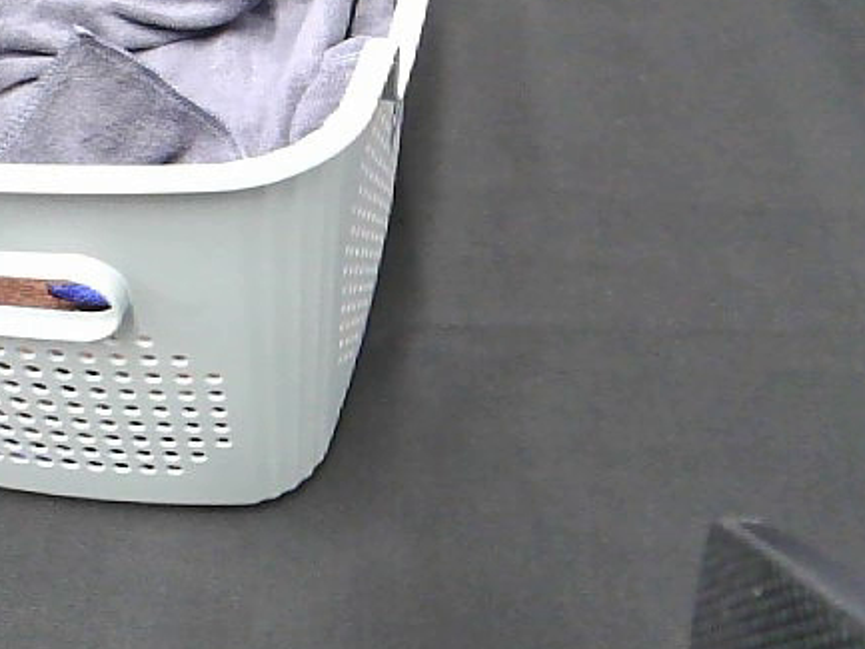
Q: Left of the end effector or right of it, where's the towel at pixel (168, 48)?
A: Left.
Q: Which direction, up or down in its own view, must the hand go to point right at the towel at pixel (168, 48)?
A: Up.
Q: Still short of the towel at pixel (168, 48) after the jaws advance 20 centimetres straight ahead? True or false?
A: True.
